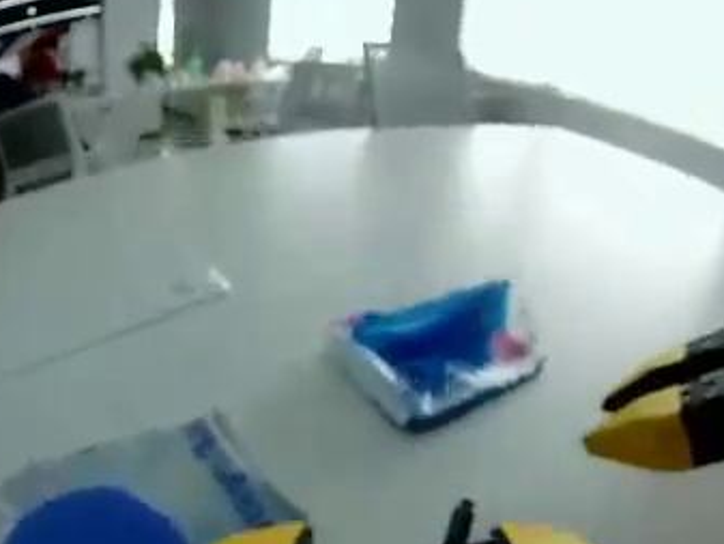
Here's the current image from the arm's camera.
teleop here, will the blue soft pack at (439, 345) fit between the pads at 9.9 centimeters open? Yes.
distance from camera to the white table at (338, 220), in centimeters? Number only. 53.1
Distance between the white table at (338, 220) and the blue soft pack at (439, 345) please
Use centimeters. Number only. 28.7
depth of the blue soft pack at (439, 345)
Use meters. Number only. 0.304
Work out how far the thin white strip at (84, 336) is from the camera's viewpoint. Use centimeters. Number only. 30.6
